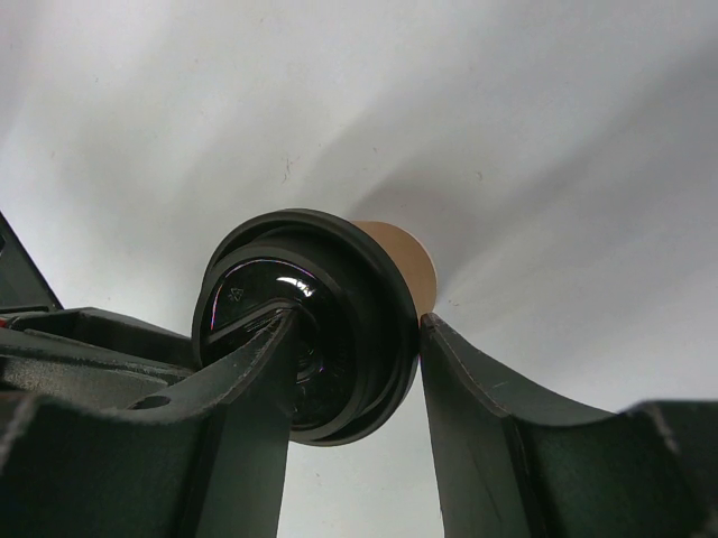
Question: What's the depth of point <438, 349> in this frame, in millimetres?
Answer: Roughly 114 millimetres.

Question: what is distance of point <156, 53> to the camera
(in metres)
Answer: Roughly 0.275 metres.

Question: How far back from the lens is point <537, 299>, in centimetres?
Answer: Roughly 21.1 centimetres.

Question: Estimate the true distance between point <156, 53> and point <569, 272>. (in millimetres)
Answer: Roughly 276 millimetres.

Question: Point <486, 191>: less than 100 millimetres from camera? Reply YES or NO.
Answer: NO.

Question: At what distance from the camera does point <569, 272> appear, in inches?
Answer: Roughly 8.0 inches.

